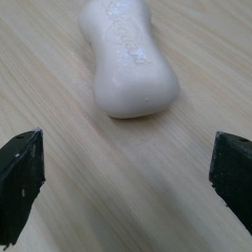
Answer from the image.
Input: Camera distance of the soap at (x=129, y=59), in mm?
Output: From the lens, the soap at (x=129, y=59) is about 130 millimeters away.
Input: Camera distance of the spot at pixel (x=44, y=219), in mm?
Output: From the lens, the spot at pixel (x=44, y=219) is about 122 millimeters away.
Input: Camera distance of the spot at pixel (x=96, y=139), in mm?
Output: From the lens, the spot at pixel (x=96, y=139) is about 143 millimeters away.
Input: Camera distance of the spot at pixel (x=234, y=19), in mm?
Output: From the lens, the spot at pixel (x=234, y=19) is about 193 millimeters away.
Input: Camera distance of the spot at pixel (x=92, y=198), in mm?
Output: From the lens, the spot at pixel (x=92, y=198) is about 128 millimeters away.
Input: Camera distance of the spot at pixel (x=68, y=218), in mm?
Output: From the lens, the spot at pixel (x=68, y=218) is about 123 millimeters away.
